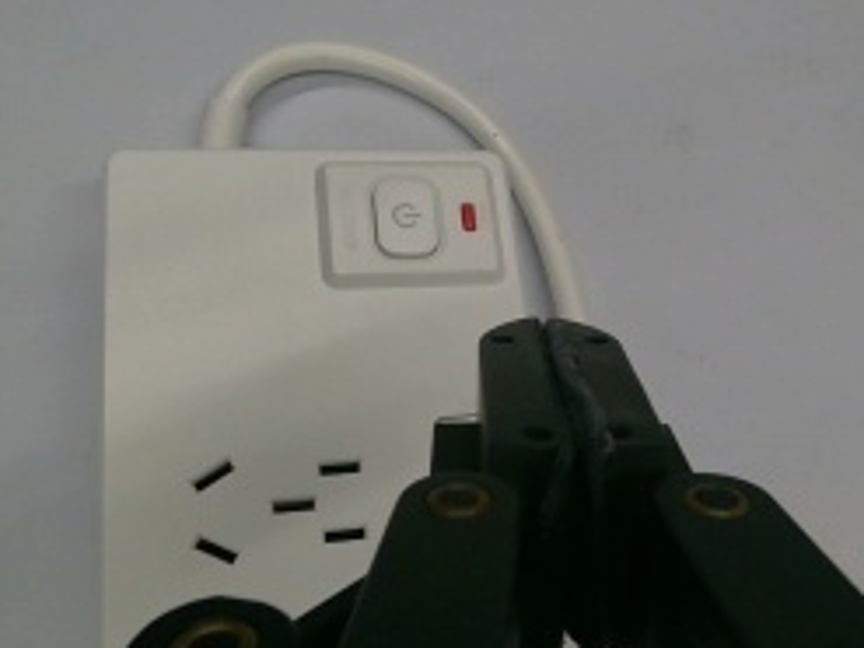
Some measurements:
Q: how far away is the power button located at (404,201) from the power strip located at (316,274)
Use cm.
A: 2.5
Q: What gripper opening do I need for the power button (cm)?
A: 1.3
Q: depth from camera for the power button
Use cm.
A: 16.4
